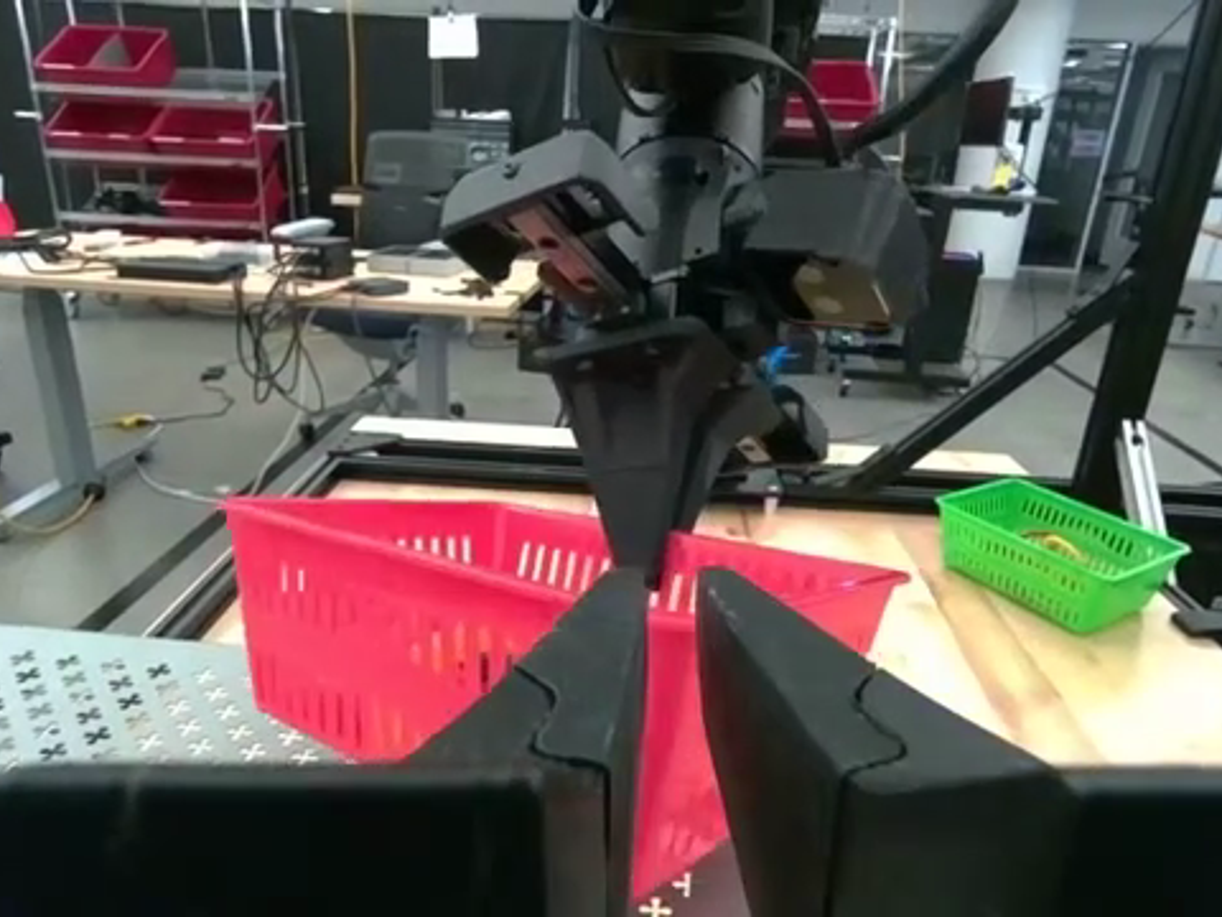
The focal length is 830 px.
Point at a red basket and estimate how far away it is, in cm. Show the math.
Position in the image: (98, 54)
Edge pixels: (36, 56), (174, 56)
Size in pixels = 174 - 36 = 138 px
True size ~ 69.3 cm
Distance from the camera = focal length * true size / size in pixels = 830 * 69.3 / 138 = 416.8 cm
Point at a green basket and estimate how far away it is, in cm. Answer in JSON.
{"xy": [1093, 587], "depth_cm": 58.5}
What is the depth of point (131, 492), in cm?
261.5
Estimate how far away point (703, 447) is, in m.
0.283
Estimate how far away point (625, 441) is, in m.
0.269
